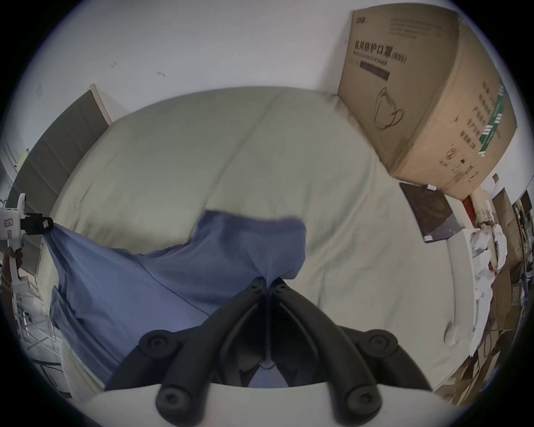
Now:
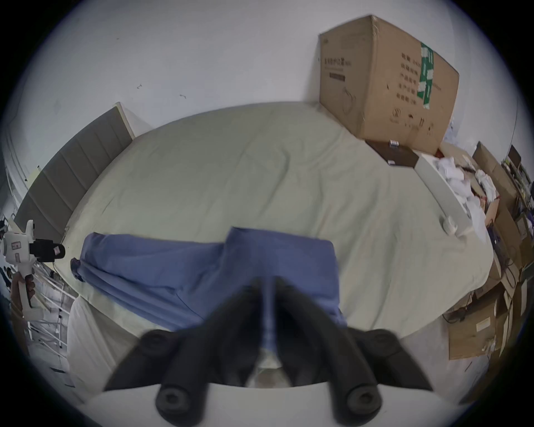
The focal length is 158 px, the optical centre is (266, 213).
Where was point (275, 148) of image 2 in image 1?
[259, 195]
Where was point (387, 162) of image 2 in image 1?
[423, 236]
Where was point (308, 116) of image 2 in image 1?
[324, 119]
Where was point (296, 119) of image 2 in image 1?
[305, 124]
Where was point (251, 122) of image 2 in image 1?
[235, 122]
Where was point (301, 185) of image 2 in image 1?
hidden
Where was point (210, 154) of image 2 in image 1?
[160, 189]
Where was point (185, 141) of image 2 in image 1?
[144, 149]
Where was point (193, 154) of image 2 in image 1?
[143, 185]
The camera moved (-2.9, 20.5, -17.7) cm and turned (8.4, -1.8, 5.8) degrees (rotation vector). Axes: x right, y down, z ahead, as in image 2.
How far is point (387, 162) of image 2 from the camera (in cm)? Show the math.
In image 1: (423, 236)
Lens distortion: too large to triangulate
Depth by eye ≈ 38.4 cm
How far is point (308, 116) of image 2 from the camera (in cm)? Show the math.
In image 1: (324, 119)
Lens distortion: too large to triangulate
Depth by eye ≈ 63.4 cm
